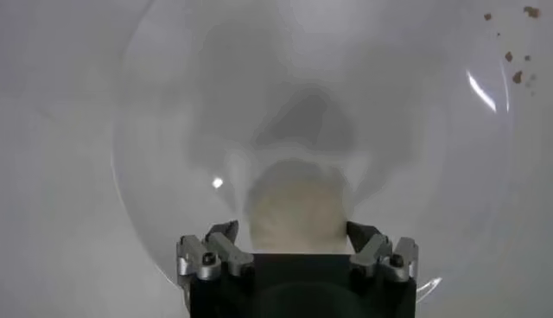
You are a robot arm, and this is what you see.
**Question:** From the camera, how far is the point at (455, 229), in millimetres? Format: JSON
**Answer:** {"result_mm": 258}

**Question:** How far off is the point at (244, 165) from the point at (494, 269), in millimetres? Format: JSON
**Answer:** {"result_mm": 257}

**Question:** Guess how far the point at (111, 15) is from the lens. Report lengths in millimetres. Format: JSON
**Answer:** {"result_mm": 224}

**Question:** What depth does the camera see the point at (494, 269) at, in millimetres? Format: JSON
**Answer:** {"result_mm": 272}

**Question:** Let me know whether the point at (390, 136) is farther from the camera than 160 millimeters. Format: JSON
**Answer:** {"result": true}

